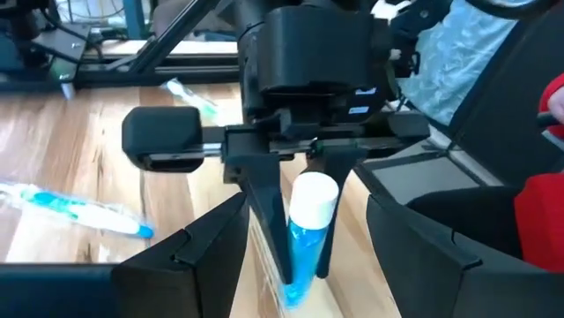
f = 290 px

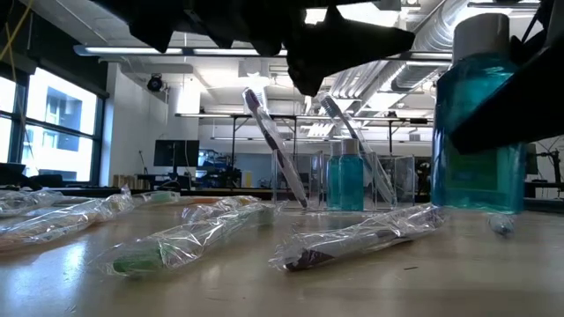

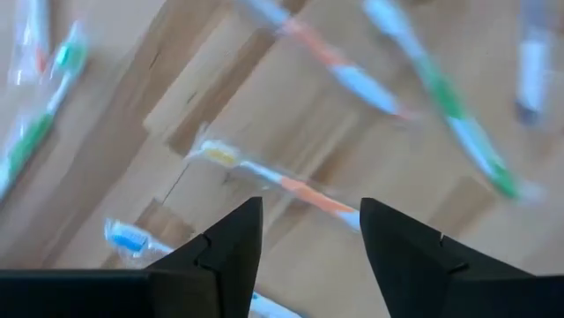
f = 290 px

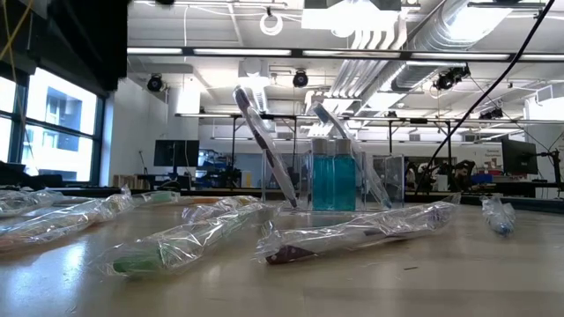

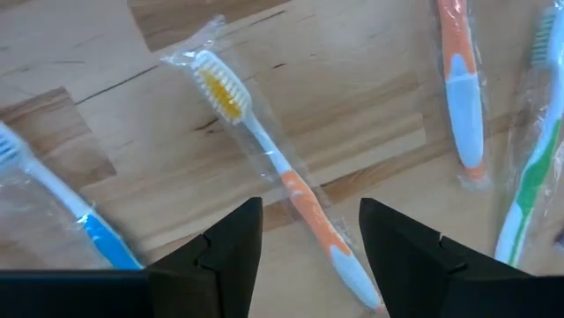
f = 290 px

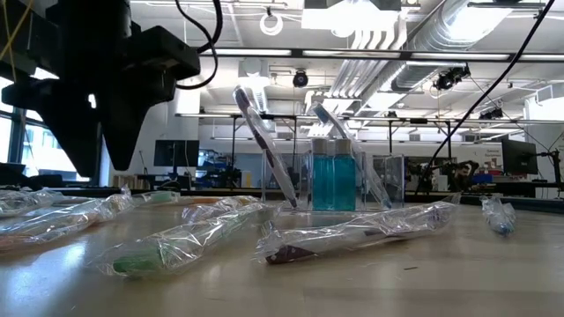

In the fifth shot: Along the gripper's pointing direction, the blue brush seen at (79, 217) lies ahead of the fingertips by 0.028 meters.
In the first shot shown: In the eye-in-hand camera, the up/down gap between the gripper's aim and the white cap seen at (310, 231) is 0.027 meters down.
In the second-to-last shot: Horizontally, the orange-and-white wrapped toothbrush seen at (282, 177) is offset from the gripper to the left.
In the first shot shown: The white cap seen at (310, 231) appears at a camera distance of 0.143 meters.
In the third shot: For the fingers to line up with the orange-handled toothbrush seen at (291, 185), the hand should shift 0.005 meters left.
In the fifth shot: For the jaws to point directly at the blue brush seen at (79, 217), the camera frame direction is down.
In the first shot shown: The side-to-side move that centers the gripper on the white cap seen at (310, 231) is 0.003 meters right.
